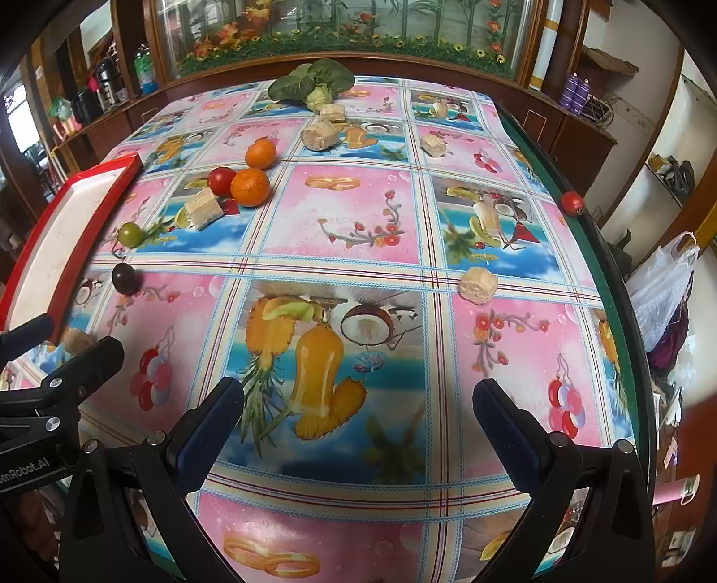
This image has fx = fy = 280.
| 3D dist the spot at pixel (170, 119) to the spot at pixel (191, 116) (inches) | 2.6 |
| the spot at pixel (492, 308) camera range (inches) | 7.2 |
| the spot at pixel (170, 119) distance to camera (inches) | 15.3 |
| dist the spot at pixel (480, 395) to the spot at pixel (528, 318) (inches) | 4.6 |
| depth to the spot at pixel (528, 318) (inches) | 7.0 |
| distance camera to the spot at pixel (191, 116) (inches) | 15.2 |
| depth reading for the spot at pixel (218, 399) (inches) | 3.3 |
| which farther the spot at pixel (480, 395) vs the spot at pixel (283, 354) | spot at pixel (283, 354) |
